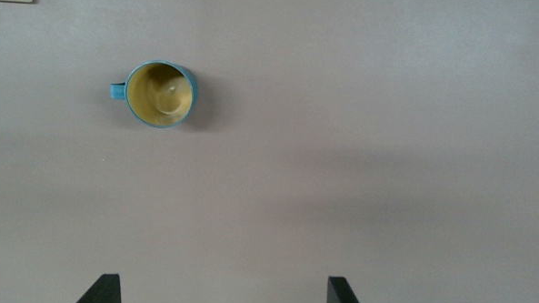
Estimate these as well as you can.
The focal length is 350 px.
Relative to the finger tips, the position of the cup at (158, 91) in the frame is higher.
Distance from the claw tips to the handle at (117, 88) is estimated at 34.3 centimetres.
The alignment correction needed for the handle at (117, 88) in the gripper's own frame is 15.1 centimetres left and 11.1 centimetres up.
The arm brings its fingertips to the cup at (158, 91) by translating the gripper 12.1 centimetres left, 11.3 centimetres up and 37.2 centimetres forward.
